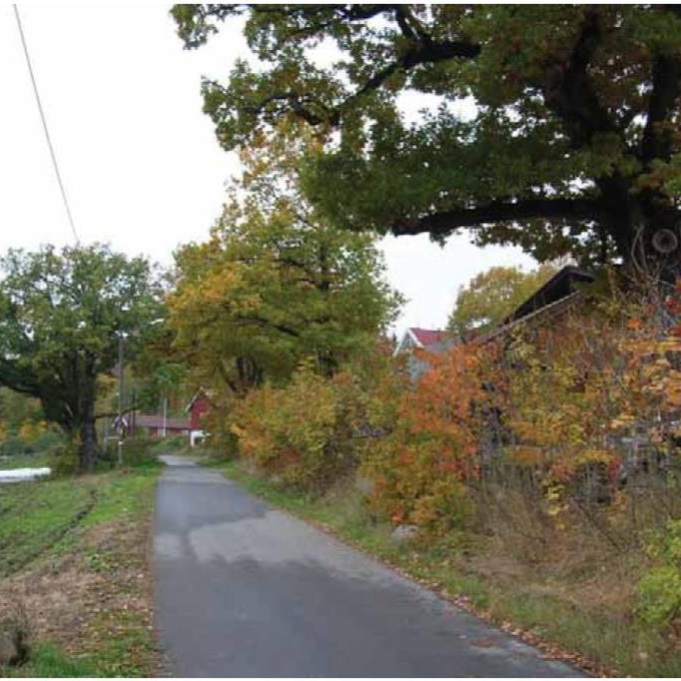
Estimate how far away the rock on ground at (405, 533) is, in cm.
1227.3
